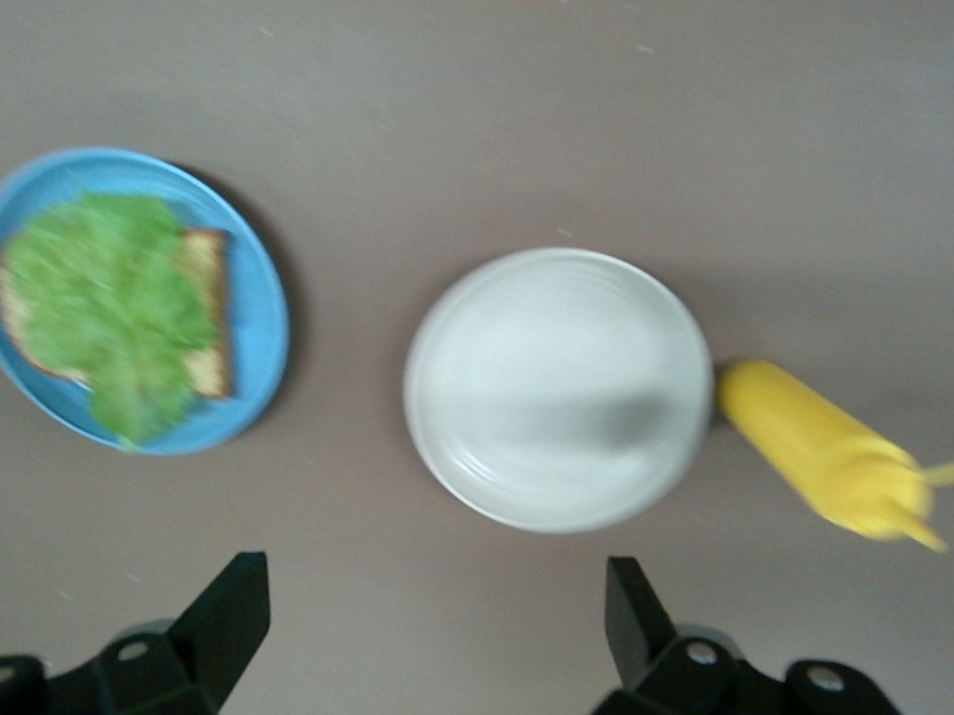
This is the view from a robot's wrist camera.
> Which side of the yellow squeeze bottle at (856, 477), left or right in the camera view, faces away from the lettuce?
right
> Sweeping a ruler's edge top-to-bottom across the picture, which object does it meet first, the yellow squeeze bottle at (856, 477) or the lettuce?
the lettuce
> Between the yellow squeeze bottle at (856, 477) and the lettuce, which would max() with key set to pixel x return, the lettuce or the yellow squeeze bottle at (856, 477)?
the yellow squeeze bottle
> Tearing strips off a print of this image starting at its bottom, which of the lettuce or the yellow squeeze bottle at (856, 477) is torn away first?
the yellow squeeze bottle
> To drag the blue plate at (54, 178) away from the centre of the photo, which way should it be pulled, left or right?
left
